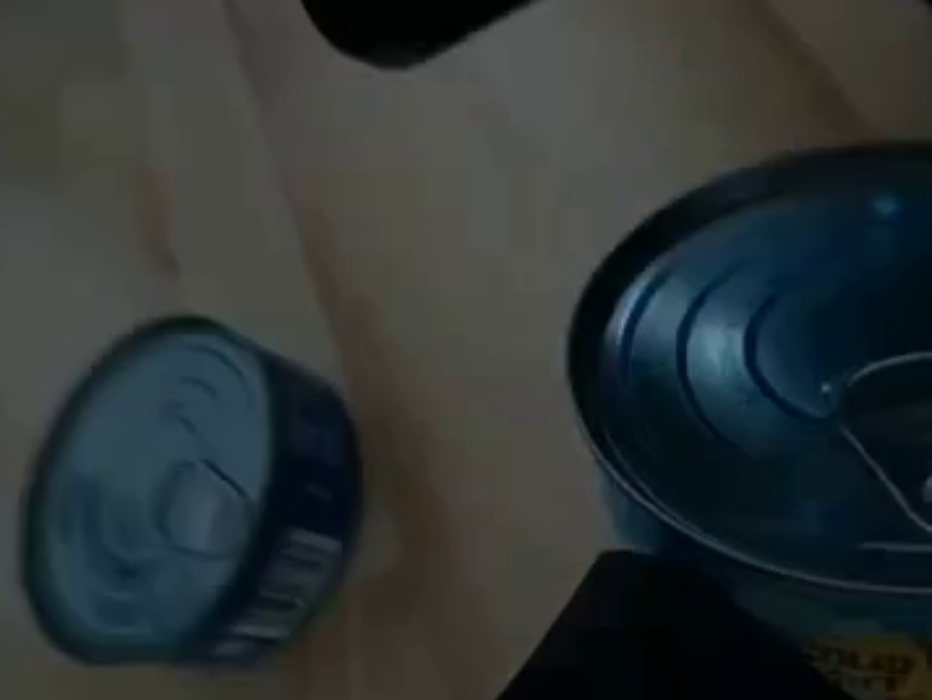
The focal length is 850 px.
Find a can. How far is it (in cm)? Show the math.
Pixel: (194, 479)
Endpoints: (193, 319), (193, 664)
Size in pixels = 664 - 319 = 345 px
Actual size ≈ 8.3 cm
Distance from the camera = focal length × actual size / size in pixels = 850 × 8.3 / 345 = 20.4 cm
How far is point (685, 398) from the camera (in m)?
0.116
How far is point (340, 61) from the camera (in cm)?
27.0
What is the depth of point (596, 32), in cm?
22.4
